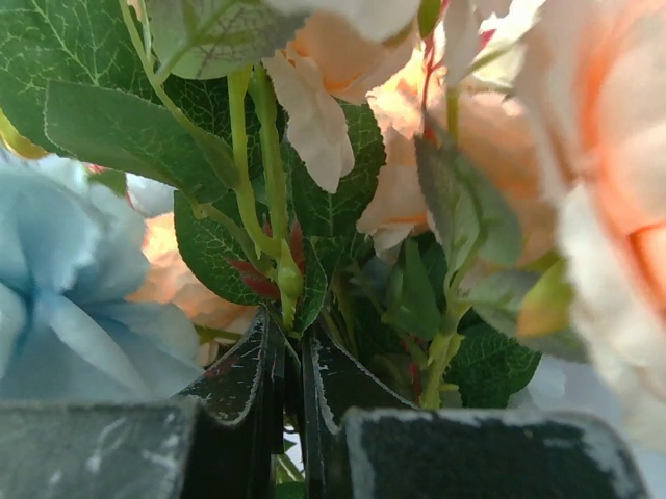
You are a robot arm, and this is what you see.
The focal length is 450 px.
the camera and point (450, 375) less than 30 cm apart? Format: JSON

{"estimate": true}

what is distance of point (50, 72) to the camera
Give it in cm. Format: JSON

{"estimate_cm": 9.7}

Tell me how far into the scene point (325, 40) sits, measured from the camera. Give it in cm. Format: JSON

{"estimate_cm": 8.9}

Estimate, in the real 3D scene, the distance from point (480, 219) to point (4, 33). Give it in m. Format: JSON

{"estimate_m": 0.117}

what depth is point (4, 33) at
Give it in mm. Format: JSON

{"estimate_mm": 94}

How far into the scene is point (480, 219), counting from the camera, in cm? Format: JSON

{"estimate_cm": 11.3}

